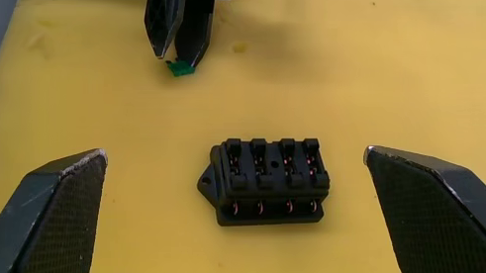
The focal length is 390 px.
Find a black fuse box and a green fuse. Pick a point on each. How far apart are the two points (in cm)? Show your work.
Black fuse box: pixel (256, 181), depth ~ 21.9 cm
Green fuse: pixel (179, 67), depth ~ 29.0 cm
Difference across the image ~ 8.9 cm
Depth difference = 29.0 - 21.9 = 7.1 cm
Total distance = sqrt(difference across the image**2 + depth difference**2) = sqrt(8.9**2 + 7.1**2) = 11.4 cm
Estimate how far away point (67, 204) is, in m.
0.076
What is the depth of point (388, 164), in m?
0.092
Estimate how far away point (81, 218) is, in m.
0.084
